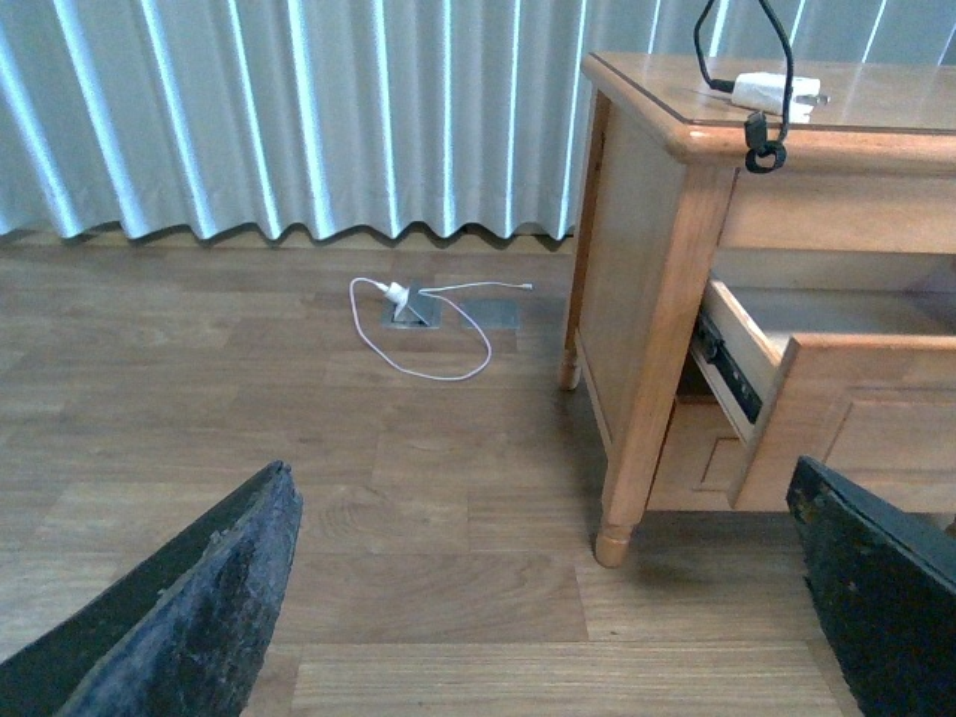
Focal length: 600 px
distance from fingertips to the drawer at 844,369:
34.1cm.
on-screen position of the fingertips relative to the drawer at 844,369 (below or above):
Below.
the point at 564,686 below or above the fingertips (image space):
Below.
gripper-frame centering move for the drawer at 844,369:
Right 21.7cm; down 11.7cm.
